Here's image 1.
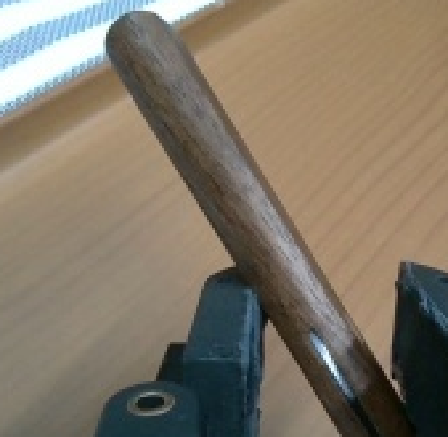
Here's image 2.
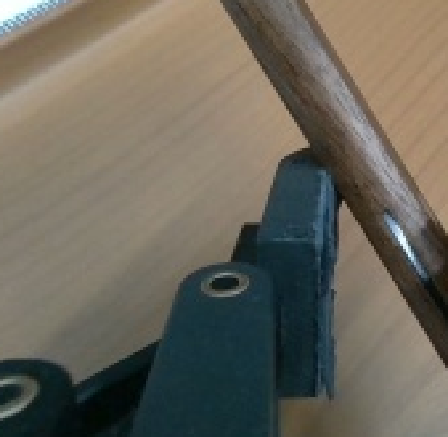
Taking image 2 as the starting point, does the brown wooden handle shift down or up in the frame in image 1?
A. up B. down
B.
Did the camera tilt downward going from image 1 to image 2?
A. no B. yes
B.
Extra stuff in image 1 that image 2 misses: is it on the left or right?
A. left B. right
B.
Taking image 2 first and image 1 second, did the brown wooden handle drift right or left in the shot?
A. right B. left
B.
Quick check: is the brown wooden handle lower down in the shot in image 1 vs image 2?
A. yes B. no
A.
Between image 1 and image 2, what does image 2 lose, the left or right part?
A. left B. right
B.
